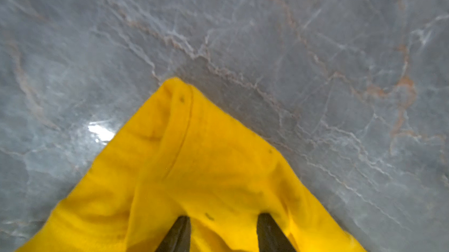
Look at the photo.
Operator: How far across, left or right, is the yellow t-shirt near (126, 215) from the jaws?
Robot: 4.3 centimetres to the left
